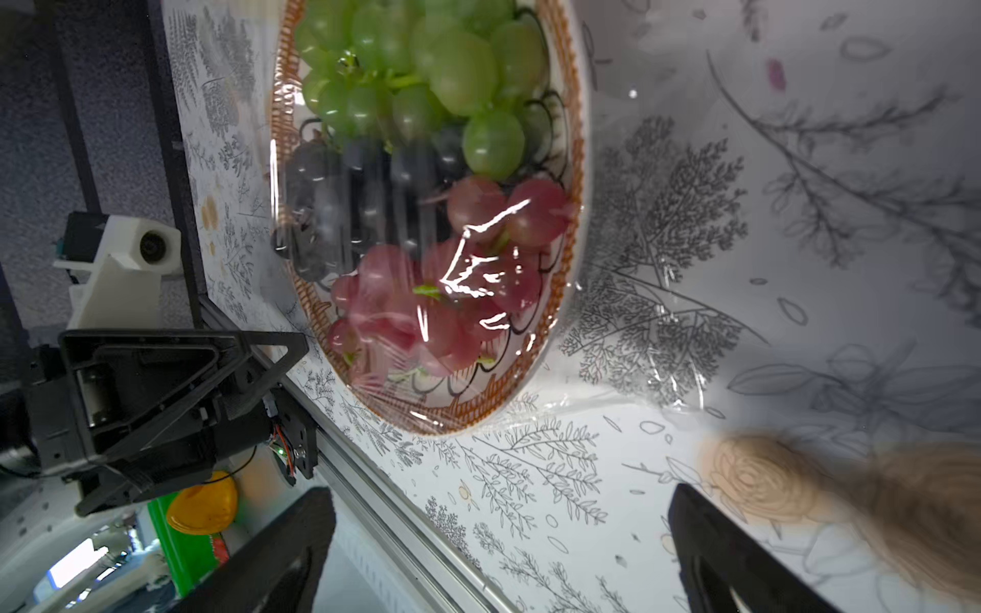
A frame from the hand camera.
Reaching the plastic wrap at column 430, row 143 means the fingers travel 0.9 inches left, 3.3 inches up and 2.6 inches forward.
